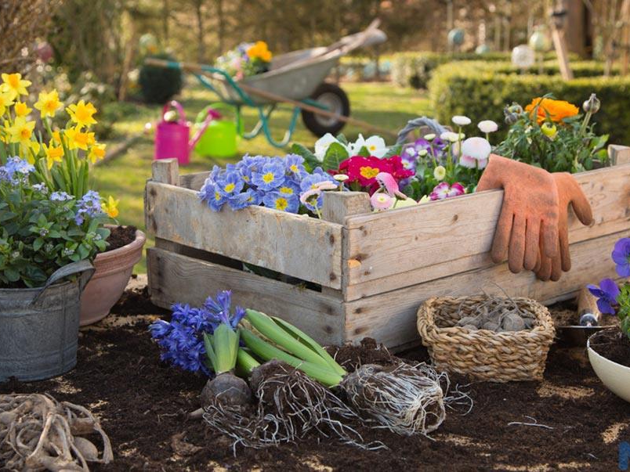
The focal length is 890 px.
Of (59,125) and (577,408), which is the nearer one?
(577,408)

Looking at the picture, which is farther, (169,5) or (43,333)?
(169,5)

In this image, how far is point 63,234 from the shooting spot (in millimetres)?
2701

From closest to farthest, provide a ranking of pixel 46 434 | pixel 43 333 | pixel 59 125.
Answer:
pixel 46 434 → pixel 43 333 → pixel 59 125

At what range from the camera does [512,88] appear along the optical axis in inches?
316

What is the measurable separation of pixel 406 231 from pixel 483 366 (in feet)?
1.62

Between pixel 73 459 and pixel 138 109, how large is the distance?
980 centimetres

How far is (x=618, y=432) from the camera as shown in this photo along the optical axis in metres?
2.35

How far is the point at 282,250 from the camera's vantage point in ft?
9.53

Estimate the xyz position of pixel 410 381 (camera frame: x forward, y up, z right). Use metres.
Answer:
(2.36, -0.39, 0.25)

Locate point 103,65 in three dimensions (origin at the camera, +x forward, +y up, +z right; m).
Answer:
(11.53, 2.22, -2.75)

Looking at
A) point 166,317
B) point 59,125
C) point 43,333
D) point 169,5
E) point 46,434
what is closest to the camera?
point 46,434

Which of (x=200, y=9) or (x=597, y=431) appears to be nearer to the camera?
(x=597, y=431)

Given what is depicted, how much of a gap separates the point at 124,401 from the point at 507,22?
14078mm

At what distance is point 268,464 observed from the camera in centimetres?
216

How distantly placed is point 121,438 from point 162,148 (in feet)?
16.6

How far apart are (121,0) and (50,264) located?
9869 millimetres

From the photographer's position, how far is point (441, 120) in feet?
29.4

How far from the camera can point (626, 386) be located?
242cm

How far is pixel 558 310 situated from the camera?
11.4 feet

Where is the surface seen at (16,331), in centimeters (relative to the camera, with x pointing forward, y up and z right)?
(270, -29, -91)

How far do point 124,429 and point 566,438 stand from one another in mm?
1162

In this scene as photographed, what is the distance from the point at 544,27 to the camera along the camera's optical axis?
40.9ft
